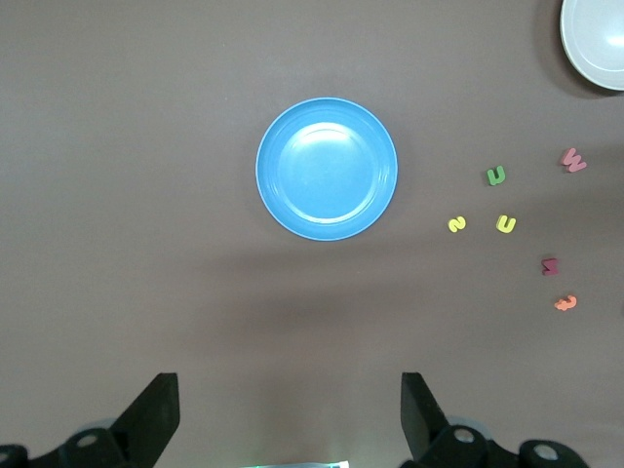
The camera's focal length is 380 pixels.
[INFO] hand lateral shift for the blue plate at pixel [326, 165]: 0.026 meters right
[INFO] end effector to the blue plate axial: 0.391 meters
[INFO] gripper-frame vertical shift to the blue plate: 0.133 meters up
